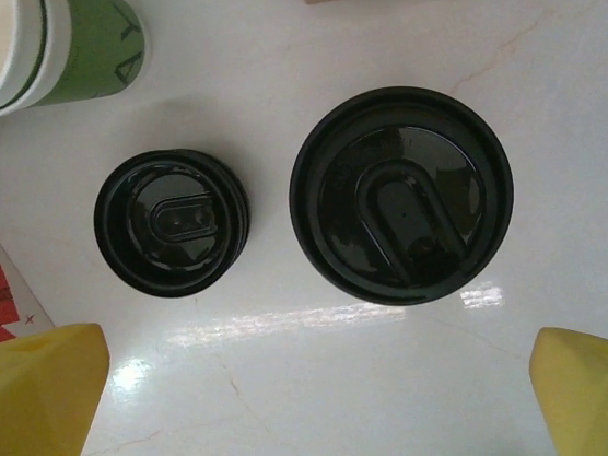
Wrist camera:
1. gripper has to go right for the takeout coffee at [401, 197]?
Yes.
2. What forward advance puts the fingertips level with the takeout coffee at [401, 197]?
0.072 m.
